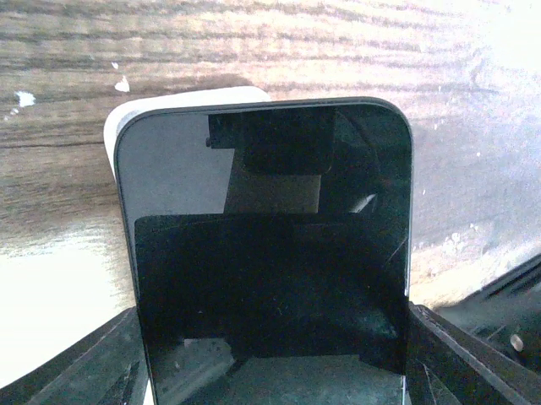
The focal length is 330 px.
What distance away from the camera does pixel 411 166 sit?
0.081m

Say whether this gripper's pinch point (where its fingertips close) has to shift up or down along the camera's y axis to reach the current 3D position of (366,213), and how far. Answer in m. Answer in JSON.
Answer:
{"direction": "up", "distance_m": 0.033}

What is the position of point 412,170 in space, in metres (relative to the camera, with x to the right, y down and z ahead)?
(0.034, -0.009, 0.081)

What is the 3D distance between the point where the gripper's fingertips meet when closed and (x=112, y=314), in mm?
90

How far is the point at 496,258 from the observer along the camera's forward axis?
1.142 feet

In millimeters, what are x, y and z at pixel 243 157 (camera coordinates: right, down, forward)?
(-7, -12, 81)

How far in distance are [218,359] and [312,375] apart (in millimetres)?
26

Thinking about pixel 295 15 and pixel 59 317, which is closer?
pixel 59 317

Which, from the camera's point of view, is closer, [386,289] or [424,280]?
[386,289]

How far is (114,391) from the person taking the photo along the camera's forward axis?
0.254 ft

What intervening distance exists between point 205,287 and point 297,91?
0.409 ft

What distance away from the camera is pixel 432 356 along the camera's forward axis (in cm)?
7.6

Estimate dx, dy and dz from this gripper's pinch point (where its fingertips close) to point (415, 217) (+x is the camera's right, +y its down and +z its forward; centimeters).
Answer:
(10.8, -2.6, 15.9)

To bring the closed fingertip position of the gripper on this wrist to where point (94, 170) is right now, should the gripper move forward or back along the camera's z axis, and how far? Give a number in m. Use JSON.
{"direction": "forward", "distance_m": 0.037}

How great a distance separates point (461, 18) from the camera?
23.7 cm

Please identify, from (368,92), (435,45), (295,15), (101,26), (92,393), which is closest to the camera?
(92,393)

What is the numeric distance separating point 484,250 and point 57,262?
359 mm

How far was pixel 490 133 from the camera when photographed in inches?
11.44

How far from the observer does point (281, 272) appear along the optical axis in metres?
0.085

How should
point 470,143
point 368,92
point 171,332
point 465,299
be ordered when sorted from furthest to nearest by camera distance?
1. point 465,299
2. point 470,143
3. point 368,92
4. point 171,332

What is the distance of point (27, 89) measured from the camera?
0.379 feet

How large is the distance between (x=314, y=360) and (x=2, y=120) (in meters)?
0.129

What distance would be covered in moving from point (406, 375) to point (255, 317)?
0.046 meters

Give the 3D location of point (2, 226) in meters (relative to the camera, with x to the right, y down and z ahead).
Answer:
(-0.099, 0.008, 0.119)

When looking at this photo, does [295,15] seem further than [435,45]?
No

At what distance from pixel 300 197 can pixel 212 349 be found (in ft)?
0.153

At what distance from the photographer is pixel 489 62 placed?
0.267 meters
